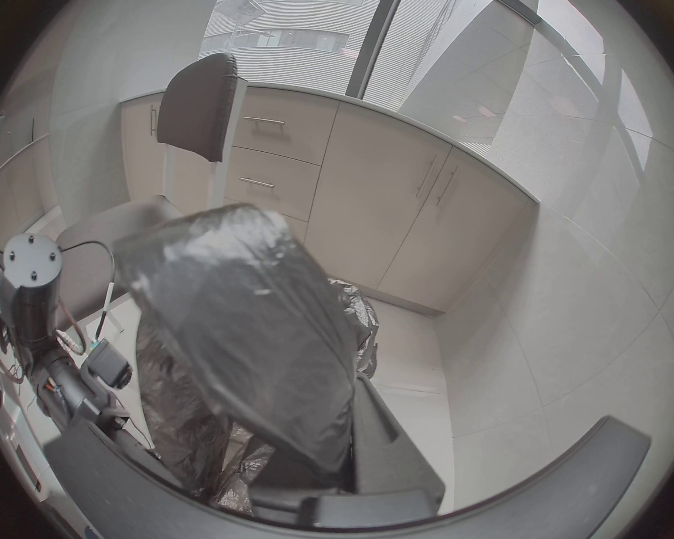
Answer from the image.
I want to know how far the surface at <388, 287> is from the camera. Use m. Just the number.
0.869

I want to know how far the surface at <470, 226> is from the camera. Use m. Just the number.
0.613

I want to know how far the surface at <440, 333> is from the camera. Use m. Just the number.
0.881

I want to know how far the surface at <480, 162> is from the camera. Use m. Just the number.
0.475

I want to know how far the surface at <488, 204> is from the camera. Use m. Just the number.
0.548

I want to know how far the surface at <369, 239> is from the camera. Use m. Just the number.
0.736

